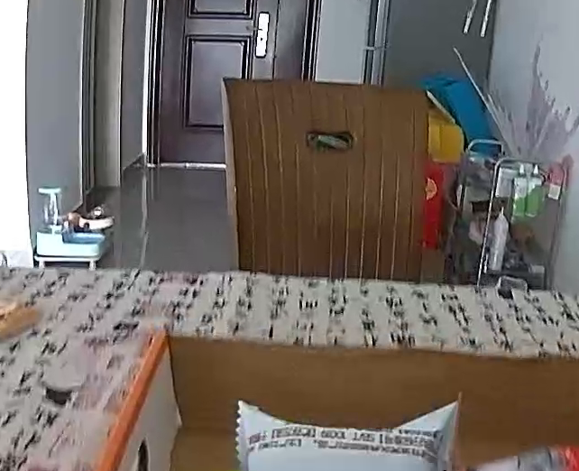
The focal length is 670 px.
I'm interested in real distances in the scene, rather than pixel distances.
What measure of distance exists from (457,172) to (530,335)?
6.067 feet

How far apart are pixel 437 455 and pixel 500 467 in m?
0.219

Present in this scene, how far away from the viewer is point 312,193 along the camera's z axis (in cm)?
123.4

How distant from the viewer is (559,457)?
0.334 metres

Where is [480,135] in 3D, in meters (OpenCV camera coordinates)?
(0.765, -0.419, 2.658)

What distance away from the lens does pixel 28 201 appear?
2737 millimetres

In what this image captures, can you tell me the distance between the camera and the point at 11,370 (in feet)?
1.630

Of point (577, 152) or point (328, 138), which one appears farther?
point (577, 152)

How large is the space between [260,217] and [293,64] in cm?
373.3

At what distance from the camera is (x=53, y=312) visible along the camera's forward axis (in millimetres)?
606

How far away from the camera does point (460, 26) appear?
2.984 meters

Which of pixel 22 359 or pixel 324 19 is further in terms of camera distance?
pixel 324 19

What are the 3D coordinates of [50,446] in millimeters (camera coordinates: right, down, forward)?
(-158, 132, 406)

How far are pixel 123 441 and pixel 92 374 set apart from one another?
208 mm

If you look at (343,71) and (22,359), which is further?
(343,71)

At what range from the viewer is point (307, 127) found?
1.229m

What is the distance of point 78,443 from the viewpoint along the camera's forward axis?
0.409m
